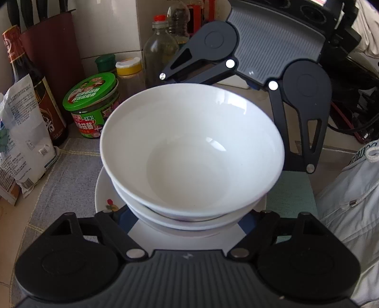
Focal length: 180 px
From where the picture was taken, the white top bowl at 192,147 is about 14cm away.
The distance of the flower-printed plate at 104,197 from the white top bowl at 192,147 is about 11cm.
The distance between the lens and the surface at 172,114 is 14cm.
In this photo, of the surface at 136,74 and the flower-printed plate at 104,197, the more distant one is the surface at 136,74.
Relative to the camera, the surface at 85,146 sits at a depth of 26cm.
